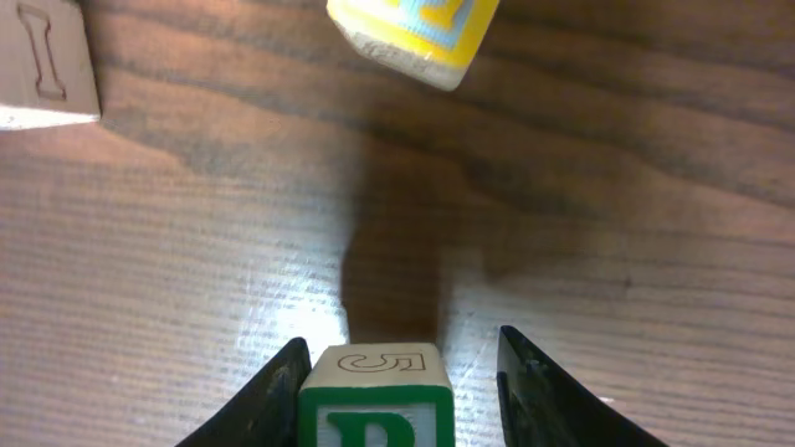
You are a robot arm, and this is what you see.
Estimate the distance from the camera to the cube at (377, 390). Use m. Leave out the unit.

0.070

